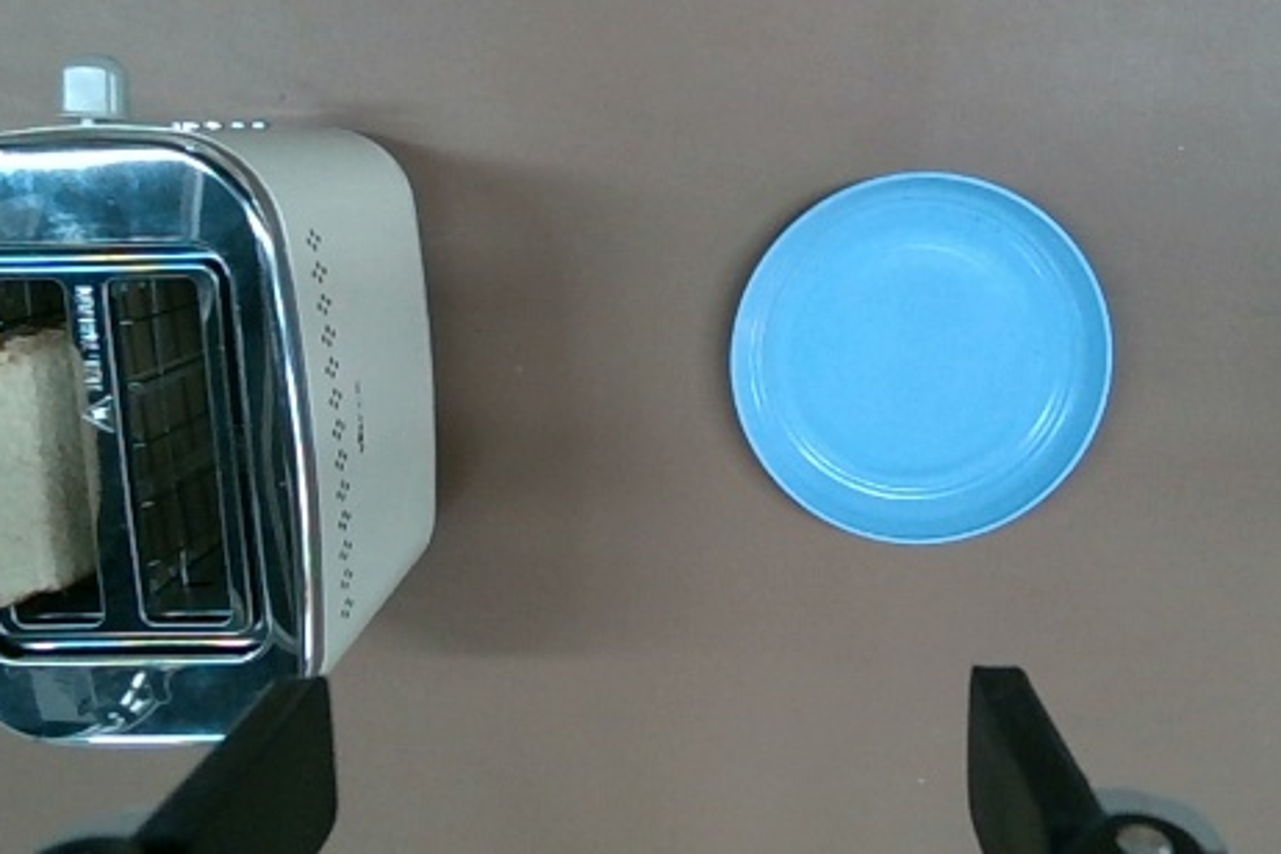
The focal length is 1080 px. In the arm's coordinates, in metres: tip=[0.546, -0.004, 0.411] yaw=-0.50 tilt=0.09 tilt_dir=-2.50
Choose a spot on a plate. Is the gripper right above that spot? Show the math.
Plate: pixel (924, 331)
Where the gripper would land: (736, 274)
Error right in the image ≈ 0.100 m
Error up in the image ≈ -0.031 m
Image right, in the arm's axes = (cos(yaw), sin(yaw)) = (cos(-0.50), sin(-0.50)) = (0.878, -0.479)
Image up, in the arm's axes = (-sin(yaw), cos(yaw)) = (0.479, 0.878)
Move = error right × image right + error up × image up = 0.100 × (0.878, -0.479) + (-0.031) × (0.479, 0.878) = (0.073, -0.075) m
New position = tip + move = (0.546, -0.004) + (0.073, -0.075) = (0.619, -0.079) m
Distance to move = √(0.073² + (-0.075)²) = 0.105 m
Lined up (within 0.02 m)? 0.105 ≥ 0.02, so no
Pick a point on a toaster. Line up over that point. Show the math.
Toaster: pixel (228, 264)
Where the gripper would land: (736, 274)
Error right in the image ≈ -0.183 m
Error up in the image ≈ 0.035 m
Image right, in the arm's axes = (cos(yaw), sin(yaw)) = (cos(-0.50), sin(-0.50)) = (0.878, -0.479)
Image up, in the arm's axes = (-sin(yaw), cos(yaw)) = (0.479, 0.878)
Move = error right × image right + error up × image up = -0.183 × (0.878, -0.479) + 0.035 × (0.479, 0.878) = (-0.144, 0.118) m
New position = tip + move = (0.546, -0.004) + (-0.144, 0.118) = (0.402, 0.114) m
Distance to move = √((-0.144)² + 0.118²) = 0.186 m
Lined up before moving (within 0.02 m)? 0.186 ≥ 0.02, so no
